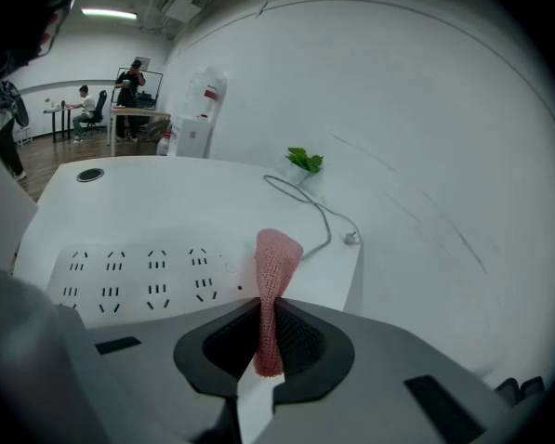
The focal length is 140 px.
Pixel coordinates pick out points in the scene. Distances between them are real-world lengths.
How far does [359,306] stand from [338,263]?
59.1 centimetres

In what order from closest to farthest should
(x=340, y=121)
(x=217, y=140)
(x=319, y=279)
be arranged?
1. (x=319, y=279)
2. (x=340, y=121)
3. (x=217, y=140)

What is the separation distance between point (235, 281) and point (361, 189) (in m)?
0.65

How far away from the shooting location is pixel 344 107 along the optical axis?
1.759 ft

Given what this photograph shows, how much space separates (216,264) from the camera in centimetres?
14.1

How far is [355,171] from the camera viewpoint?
579 mm

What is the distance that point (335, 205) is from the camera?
663 millimetres

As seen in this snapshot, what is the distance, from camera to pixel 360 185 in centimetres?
57.9

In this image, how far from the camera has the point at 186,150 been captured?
1091 millimetres

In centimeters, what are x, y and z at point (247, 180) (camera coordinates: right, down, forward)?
(-10.2, -14.4, 47.1)

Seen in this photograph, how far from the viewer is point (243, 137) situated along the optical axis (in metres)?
0.93

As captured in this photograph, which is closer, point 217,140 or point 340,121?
point 340,121

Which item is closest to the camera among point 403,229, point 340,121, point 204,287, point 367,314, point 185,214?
point 204,287

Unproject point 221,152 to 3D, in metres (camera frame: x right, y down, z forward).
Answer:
(-0.475, -0.600, 1.096)

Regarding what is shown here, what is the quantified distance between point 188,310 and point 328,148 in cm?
76.3

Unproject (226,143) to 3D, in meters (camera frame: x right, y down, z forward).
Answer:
(-0.418, -0.655, 1.045)

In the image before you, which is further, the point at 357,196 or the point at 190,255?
the point at 357,196

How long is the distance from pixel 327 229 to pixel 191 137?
4.504 feet

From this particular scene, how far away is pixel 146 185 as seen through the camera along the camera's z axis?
0.719 feet

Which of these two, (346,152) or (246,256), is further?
(346,152)

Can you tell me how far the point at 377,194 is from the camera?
541 millimetres

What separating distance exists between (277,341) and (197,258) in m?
0.11

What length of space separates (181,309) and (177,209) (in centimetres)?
18.4
